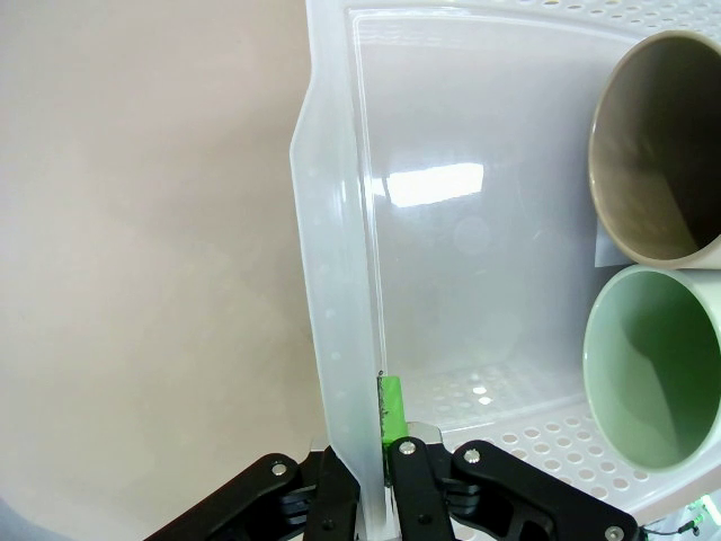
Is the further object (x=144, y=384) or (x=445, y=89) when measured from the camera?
(x=144, y=384)

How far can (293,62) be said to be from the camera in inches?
6.23

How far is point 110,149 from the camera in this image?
16.9 centimetres

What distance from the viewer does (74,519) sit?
258 millimetres

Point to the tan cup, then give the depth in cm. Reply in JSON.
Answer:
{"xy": [660, 147], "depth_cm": 15.3}

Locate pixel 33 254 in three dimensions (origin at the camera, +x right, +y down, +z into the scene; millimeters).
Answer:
(-193, -13, 186)

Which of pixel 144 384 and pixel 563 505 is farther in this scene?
pixel 144 384

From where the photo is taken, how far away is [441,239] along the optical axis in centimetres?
17.8

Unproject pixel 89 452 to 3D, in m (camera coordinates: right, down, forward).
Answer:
(-0.194, 0.126, 0.228)

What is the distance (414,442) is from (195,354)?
0.140 meters

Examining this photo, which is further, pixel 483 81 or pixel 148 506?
pixel 148 506

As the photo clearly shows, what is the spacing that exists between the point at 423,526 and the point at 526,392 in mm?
141

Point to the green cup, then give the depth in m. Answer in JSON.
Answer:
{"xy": [652, 372], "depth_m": 0.170}

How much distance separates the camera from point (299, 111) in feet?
0.540

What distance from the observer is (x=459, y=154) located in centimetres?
16.4

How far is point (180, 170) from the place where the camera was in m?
0.173

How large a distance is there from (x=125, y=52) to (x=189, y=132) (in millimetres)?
58

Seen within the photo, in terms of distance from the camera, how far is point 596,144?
15.5cm

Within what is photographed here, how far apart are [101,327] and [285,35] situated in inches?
7.10
